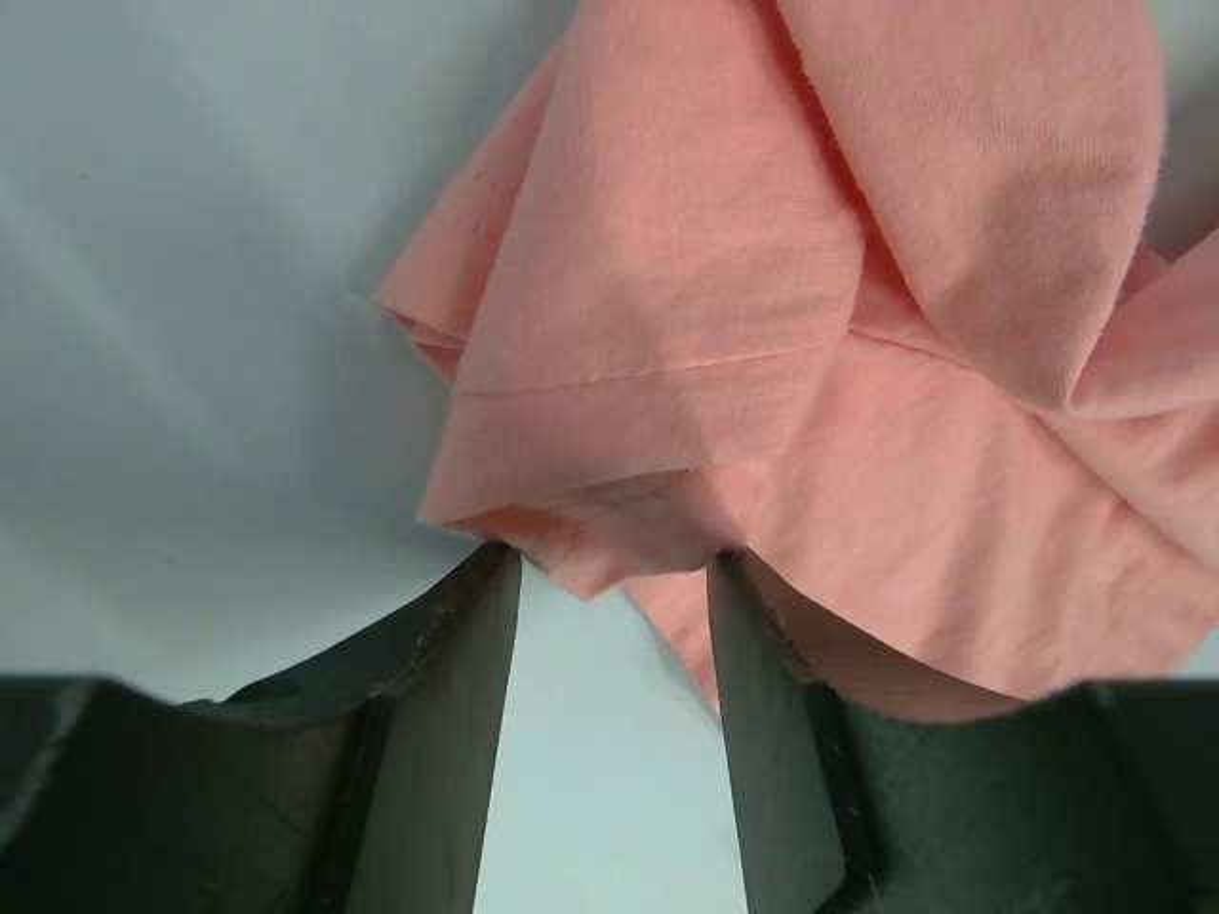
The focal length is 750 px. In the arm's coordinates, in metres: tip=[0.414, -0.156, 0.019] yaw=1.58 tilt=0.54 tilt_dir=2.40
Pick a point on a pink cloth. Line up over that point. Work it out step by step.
Pink cloth: at (785, 280)
Going straight down, the gripper lands at: (600, 538)
Gap right in the image ≈ 0.028 m
Gap up in the image ≈ 0.053 m
Image right, in the arm's axes = (cos(yaw), sin(yaw)) = (cos(1.58), sin(1.58)) = (-0.009, 1.000)
Image up, in the arm's axes = (-sin(yaw), cos(yaw)) = (-1.000, -0.009)
Move = gap right * image right + gap up * image up = 0.028 * (-0.009, 1.000) + 0.053 * (-1.000, -0.009) = (-0.053, 0.028) m
Target = tip + move = (0.414, -0.156) + (-0.053, 0.028) = (0.361, -0.128) m
Distance to move = sqrt((-0.053)^2 + 0.028^2) = 0.060 m
Lined up before the move (within 0.02 m)? 0.060 >= 0.02, so no
